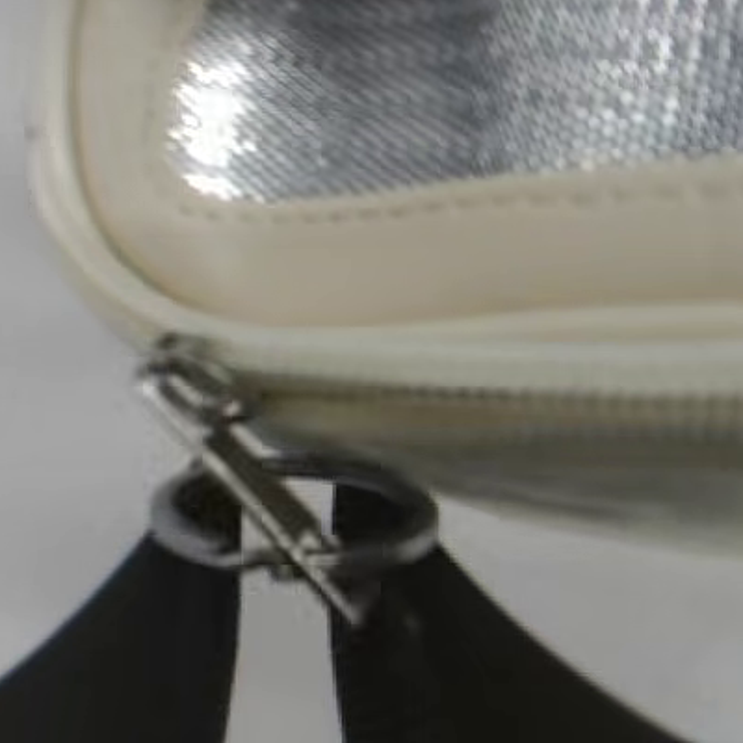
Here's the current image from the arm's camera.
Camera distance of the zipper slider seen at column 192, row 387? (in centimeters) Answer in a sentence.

By my estimate, the zipper slider seen at column 192, row 387 is 9.0 centimeters from the camera.

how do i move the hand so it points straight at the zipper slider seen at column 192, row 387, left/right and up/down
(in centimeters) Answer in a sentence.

For the TCP to aim directly at the zipper slider seen at column 192, row 387, the required in-plane correction is 0.9 centimeters to the left and 3.3 centimeters up.

